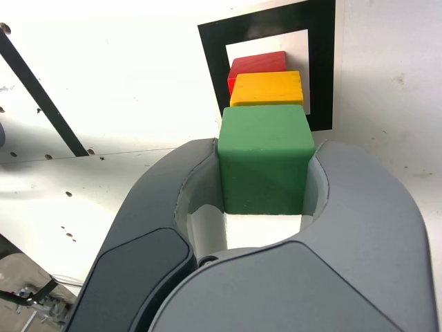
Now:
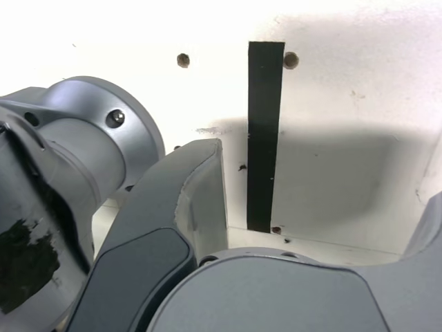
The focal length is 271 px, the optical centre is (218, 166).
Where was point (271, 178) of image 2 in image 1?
[58, 113]
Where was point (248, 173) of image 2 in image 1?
[45, 113]
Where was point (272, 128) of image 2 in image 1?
[32, 78]
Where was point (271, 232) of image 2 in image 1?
[89, 154]
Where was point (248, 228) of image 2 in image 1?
[76, 155]
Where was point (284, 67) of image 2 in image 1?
[5, 33]
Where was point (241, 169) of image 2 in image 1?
[39, 111]
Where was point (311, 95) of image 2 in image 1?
[32, 48]
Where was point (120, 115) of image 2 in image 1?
out of view
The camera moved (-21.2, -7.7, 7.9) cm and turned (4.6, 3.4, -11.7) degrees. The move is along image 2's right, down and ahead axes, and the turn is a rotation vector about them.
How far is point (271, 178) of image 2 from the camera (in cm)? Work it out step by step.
In image 1: (58, 113)
Lens distortion: small
With the camera's turn undone = (58, 113) rotated by (-4.6, -3.4, 11.7) degrees = (51, 100)
Parallax in x = 51 - 271 = -220 px
Pixels from centre = 51 - 218 = -167 px
Depth = (focal length × move right - pixels from centre × move ahead) / parallax = (271 × (-21.2) - (-167) × 7.9) / (-220) = (-5745.2 - (-1319.3)) / (-220) = -4425.9 / (-220) = 20.1 cm
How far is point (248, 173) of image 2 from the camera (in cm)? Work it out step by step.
In image 1: (45, 113)
Lens distortion: small
With the camera's turn undone = (45, 113) rotated by (-4.6, -3.4, 11.7) degrees = (38, 97)
Parallax in x = 38 - 248 = -210 px
Pixels from centre = 38 - 218 = -180 px
Depth = (focal length × move right - pixels from centre × move ahead) / parallax = (271 × (-21.2) - (-180) × 7.9) / (-210) = (-5745.2 - (-1422)) / (-210) = -4323.2 / (-210) = 20.6 cm
